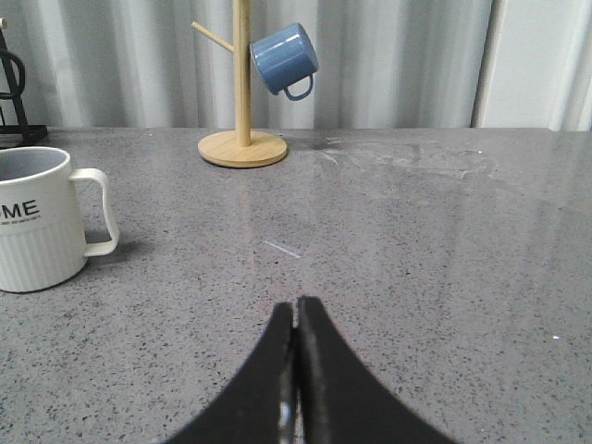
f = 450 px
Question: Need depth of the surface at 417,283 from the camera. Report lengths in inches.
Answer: approximately 14.4 in

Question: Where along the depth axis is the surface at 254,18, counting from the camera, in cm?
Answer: approximately 71.4 cm

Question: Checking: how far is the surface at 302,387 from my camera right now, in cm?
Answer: approximately 9.4 cm

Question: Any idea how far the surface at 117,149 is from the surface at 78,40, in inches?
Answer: approximately 7.9 in

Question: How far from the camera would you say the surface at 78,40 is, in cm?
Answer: approximately 71.5 cm

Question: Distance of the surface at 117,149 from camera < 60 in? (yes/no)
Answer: yes

